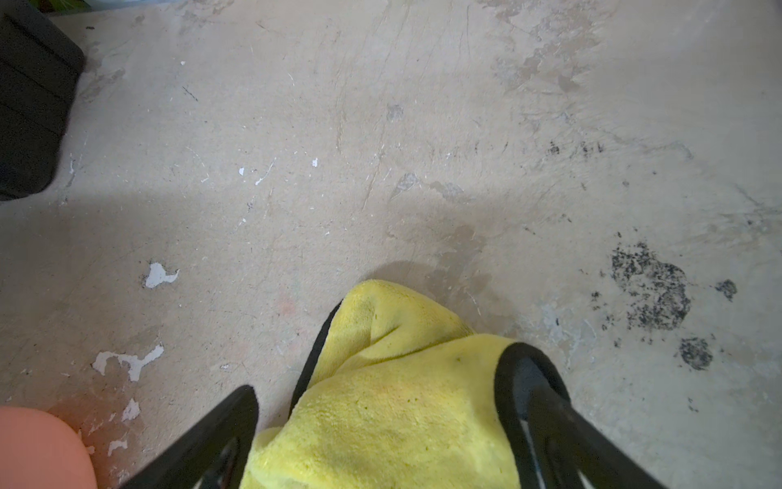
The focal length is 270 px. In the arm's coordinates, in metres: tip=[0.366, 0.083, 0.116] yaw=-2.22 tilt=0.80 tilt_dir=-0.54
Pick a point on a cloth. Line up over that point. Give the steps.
Cloth: pixel (395, 420)
Going straight down, the gripper lands at: (404, 378)
Gap right in the image ~ -0.005 m
Gap up in the image ~ -0.019 m
Image right, in the arm's axes = (cos(yaw), sin(yaw)) = (cos(-2.22), sin(-2.22)) = (-0.605, -0.797)
Image up, in the arm's axes = (-sin(yaw), cos(yaw)) = (0.797, -0.605)
Move = gap right * image right + gap up * image up = -0.005 * (-0.605, -0.797) + (-0.019) * (0.797, -0.605) = (-0.012, 0.015) m
New position = tip + move = (0.366, 0.083) + (-0.012, 0.015) = (0.354, 0.098) m
Distance to move = sqrt((-0.012)**2 + 0.015**2) = 0.019 m
Lined up to begin with (within 0.02 m)? 0.019 < 0.02, so yes
